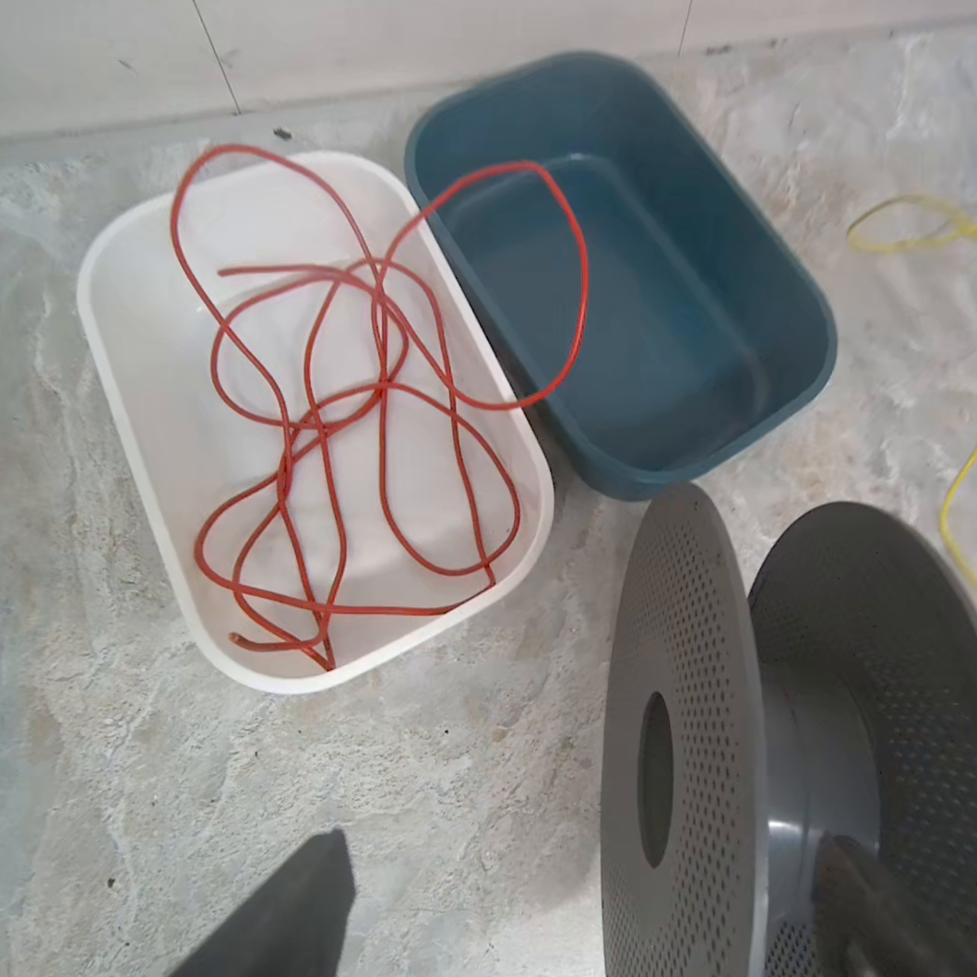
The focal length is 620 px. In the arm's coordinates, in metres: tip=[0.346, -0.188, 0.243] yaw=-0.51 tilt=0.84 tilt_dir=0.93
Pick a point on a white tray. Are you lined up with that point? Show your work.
White tray: pixel (256, 217)
Where the gripper would land if lowered vertically: (509, 795)
Offset right in the image ≈ -0.147 m
Offset up in the image ≈ 0.274 m
Image right, in the arm's axes = (cos(yaw), sin(yaw)) = (cos(-0.51), sin(-0.51)) = (0.873, -0.488)
Image up, in the arm's axes = (-sin(yaw), cos(yaw)) = (0.488, 0.873)
Move = offset right · image right + offset up · image up = -0.147 · (0.873, -0.488) + 0.274 · (0.488, 0.873) = (0.005, 0.311) m
New position = tip + move = (0.346, -0.188) + (0.005, 0.311) = (0.351, 0.123) m
Distance to move = √(0.005² + 0.311²) = 0.311 m
Lined up (within 0.02 m)? 0.311 ≥ 0.02, so no
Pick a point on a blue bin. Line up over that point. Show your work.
Blue bin: pixel (712, 340)
Where the gripper would land if lowered vertically: (509, 795)
Offset right in the image ≈ 0.121 m
Offset up in the image ≈ 0.247 m
Image right, in the arm's axes = (cos(yaw), sin(yaw)) = (cos(-0.51), sin(-0.51)) = (0.873, -0.488)
Image up, in the arm's axes = (-sin(yaw), cos(yaw)) = (0.488, 0.873)
Move = offset right · image right + offset up · image up = 0.121 · (0.873, -0.488) + 0.247 · (0.488, 0.873) = (0.226, 0.157) m
New position = tip + move = (0.346, -0.188) + (0.226, 0.157) = (0.572, -0.031) m
Distance to move = √(0.226² + 0.157²) = 0.275 m
Lined up before moving (within 0.02 m)? 0.275 ≥ 0.02, so no
